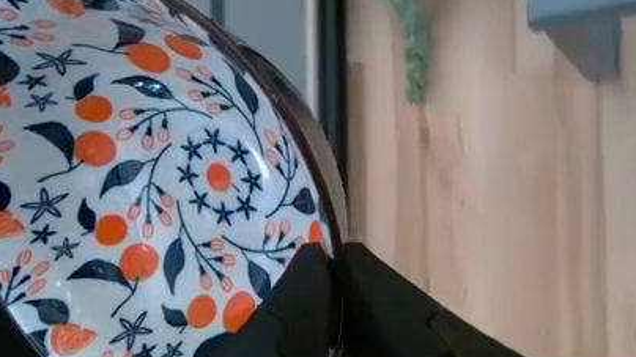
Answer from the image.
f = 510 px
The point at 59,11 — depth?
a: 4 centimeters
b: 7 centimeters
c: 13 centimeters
c
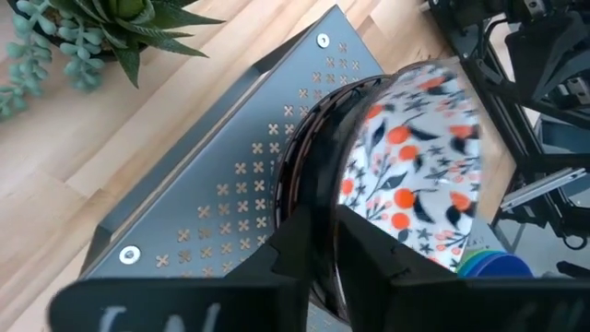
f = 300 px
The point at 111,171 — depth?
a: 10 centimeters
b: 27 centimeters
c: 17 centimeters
b
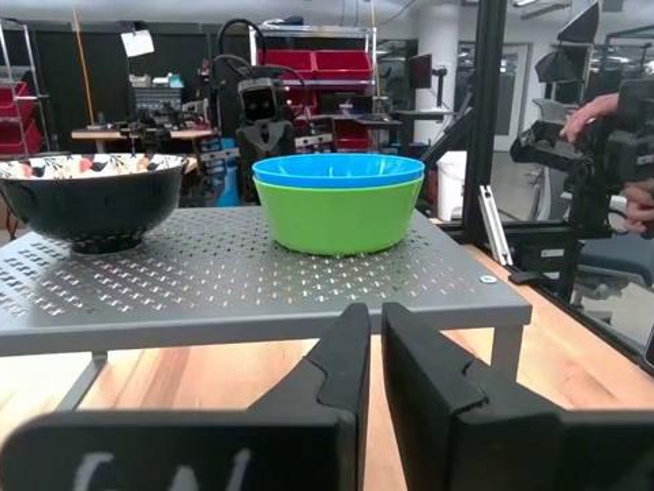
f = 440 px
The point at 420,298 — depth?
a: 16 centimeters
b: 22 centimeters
b
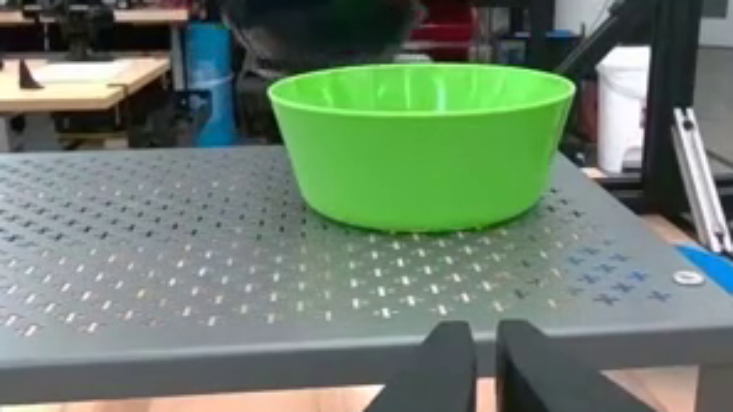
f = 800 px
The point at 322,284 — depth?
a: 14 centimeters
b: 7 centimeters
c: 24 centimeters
c
